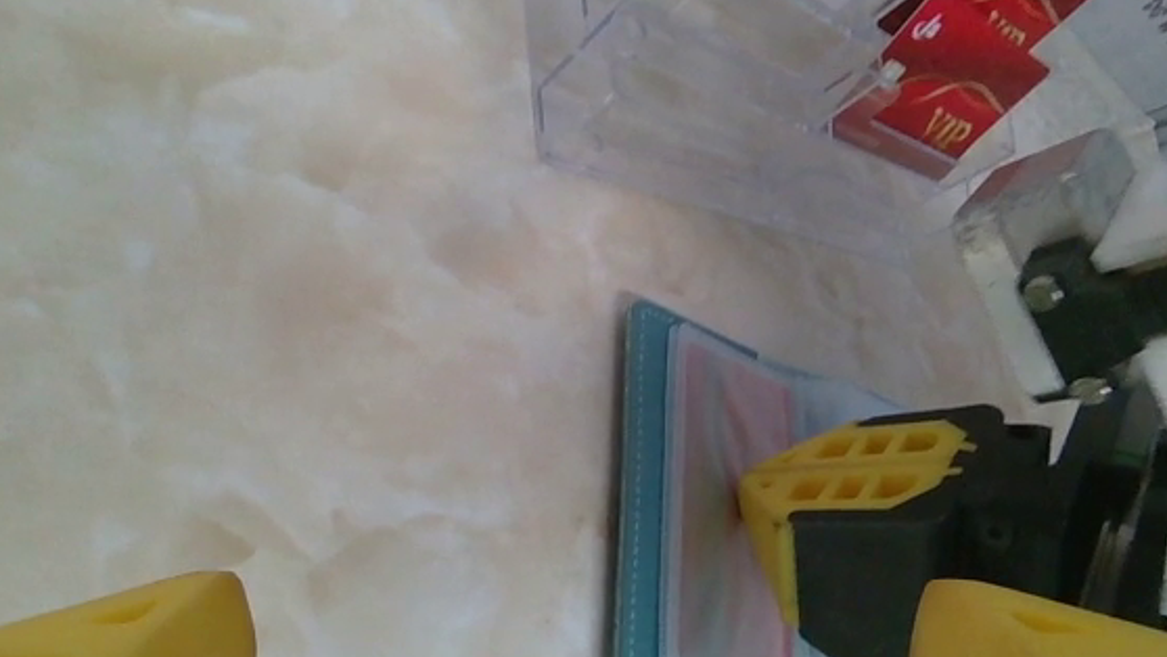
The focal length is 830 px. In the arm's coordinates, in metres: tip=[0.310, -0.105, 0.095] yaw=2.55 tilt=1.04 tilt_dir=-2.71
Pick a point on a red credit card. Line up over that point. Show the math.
Red credit card: pixel (969, 76)
Where the gripper would land: (284, 625)
Gap right in the picture: about 0.192 m
Gap up in the picture: about 0.184 m
Picture right, in the arm's axes = (cos(yaw), sin(yaw)) = (cos(2.55), sin(2.55)) = (-0.830, 0.558)
Picture up, in the arm's axes = (-sin(yaw), cos(yaw)) = (-0.558, -0.830)
Move = gap right * picture right + gap up * picture up = 0.192 * (-0.830, 0.558) + 0.184 * (-0.558, -0.830) = (-0.262, -0.046) m
New position = tip + move = (0.310, -0.105) + (-0.262, -0.046) = (0.048, -0.151) m
Distance to move = sqrt((-0.262)^2 + (-0.046)^2) = 0.266 m
Already lined up (within 0.02 m)? 0.266 >= 0.02, so no
